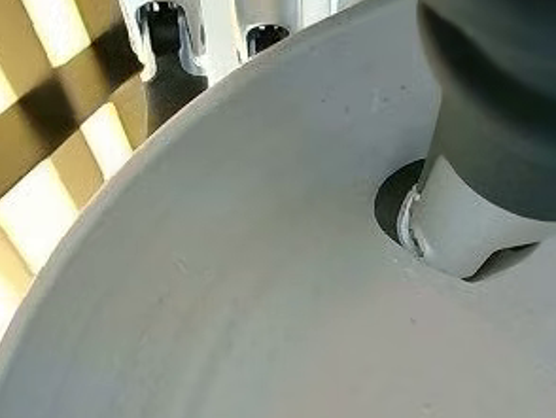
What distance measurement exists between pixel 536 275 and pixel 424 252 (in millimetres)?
35

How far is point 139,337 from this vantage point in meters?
0.12

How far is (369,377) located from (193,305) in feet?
0.14

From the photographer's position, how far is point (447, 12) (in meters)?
0.06

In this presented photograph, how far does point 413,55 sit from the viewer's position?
10.5 centimetres

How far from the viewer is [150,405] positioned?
0.13 m

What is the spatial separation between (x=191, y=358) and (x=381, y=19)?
0.261 ft

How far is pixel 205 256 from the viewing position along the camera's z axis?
0.396 ft

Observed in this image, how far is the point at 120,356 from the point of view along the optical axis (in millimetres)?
118

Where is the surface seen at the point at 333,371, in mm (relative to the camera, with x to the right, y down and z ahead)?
(13, 36, 133)

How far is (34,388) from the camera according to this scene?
0.349 ft

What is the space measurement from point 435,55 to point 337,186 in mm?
57

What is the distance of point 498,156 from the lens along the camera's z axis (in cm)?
6.9

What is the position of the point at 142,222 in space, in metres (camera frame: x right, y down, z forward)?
(-0.023, 0.002, 0.104)

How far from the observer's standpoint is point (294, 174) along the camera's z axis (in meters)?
0.12

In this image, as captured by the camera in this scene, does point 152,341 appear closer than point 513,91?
No

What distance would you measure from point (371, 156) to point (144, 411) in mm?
70

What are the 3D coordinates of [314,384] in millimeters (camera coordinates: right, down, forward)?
(8, 39, 134)

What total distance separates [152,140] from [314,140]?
3.1 cm
